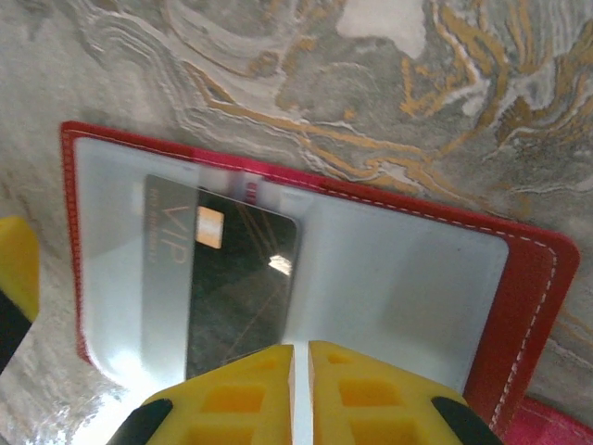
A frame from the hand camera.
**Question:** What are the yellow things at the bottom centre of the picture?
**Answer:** They are the fingers of the gripper.

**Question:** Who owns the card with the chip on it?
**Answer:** Can't tell from the photo.

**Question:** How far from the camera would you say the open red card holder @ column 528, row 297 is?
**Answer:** 3.2 inches.

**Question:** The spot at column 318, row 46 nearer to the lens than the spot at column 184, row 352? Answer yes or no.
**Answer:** Yes.

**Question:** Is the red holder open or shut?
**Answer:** Open.

